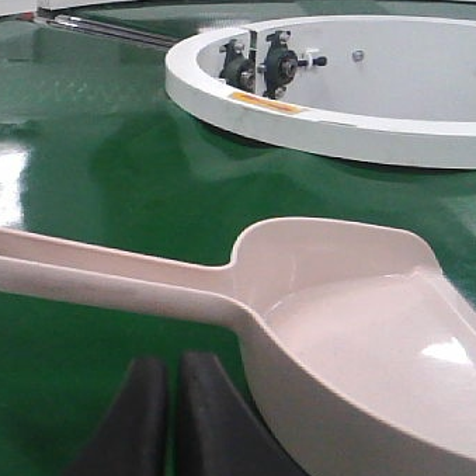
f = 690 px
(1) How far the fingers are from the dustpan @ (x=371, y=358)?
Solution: Around 27.8 centimetres, I'd say.
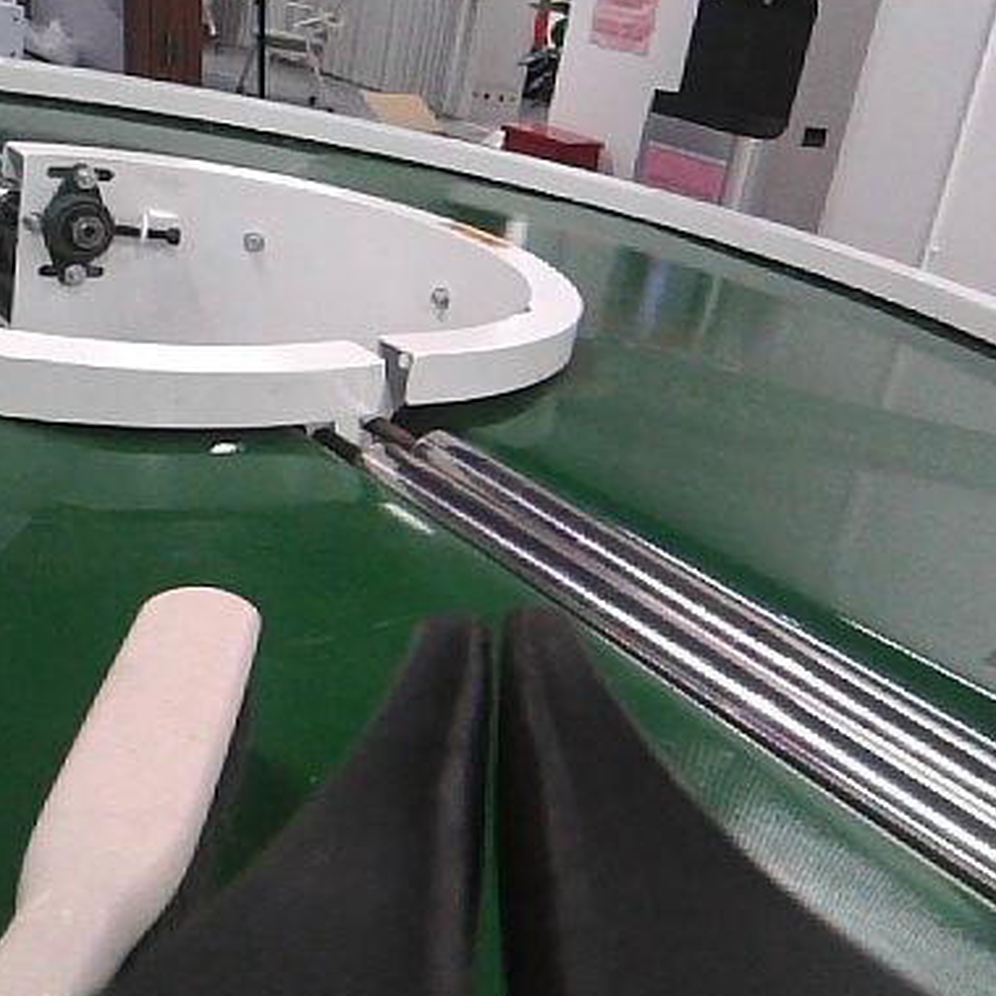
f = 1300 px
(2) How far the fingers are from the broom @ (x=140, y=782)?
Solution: Around 22.0 centimetres, I'd say.
